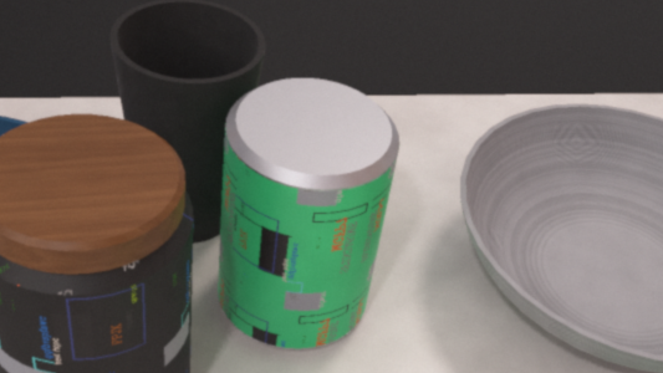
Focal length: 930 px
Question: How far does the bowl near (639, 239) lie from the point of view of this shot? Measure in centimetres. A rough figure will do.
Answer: ~53 centimeters

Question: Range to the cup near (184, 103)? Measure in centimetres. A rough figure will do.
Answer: ~42 centimeters

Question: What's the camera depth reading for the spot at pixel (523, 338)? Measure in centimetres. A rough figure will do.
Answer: ~47 centimeters

